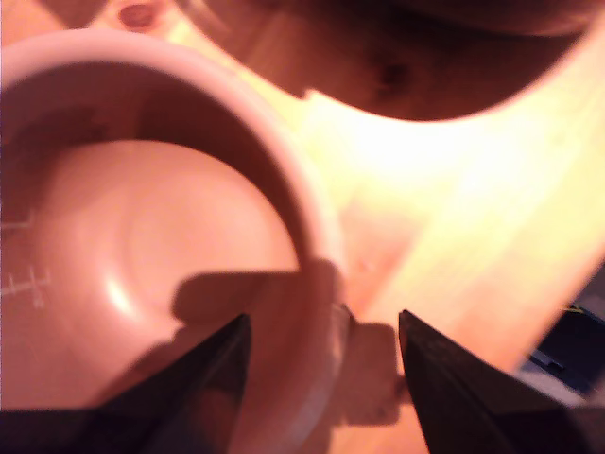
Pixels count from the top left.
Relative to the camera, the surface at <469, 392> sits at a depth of 8.4 centimeters.
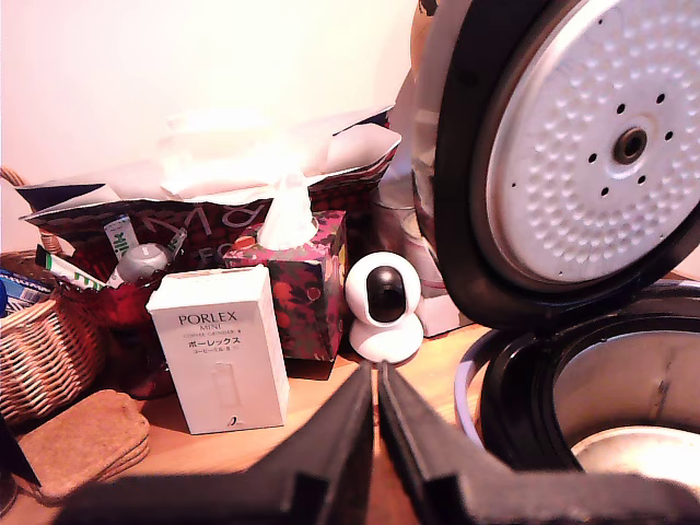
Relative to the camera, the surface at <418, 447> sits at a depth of 8.6 centimeters.
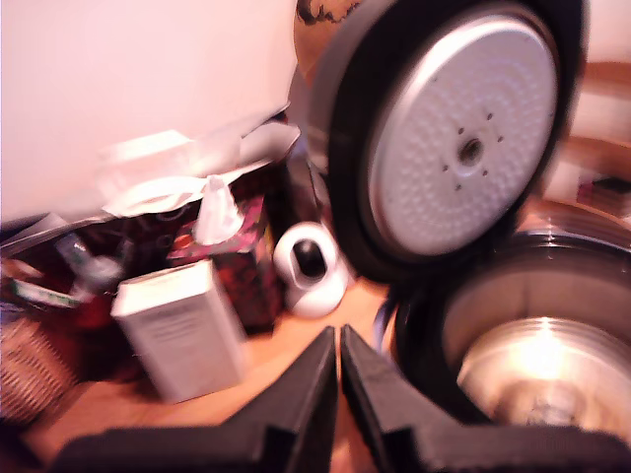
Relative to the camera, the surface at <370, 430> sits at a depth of 8.3 centimeters.
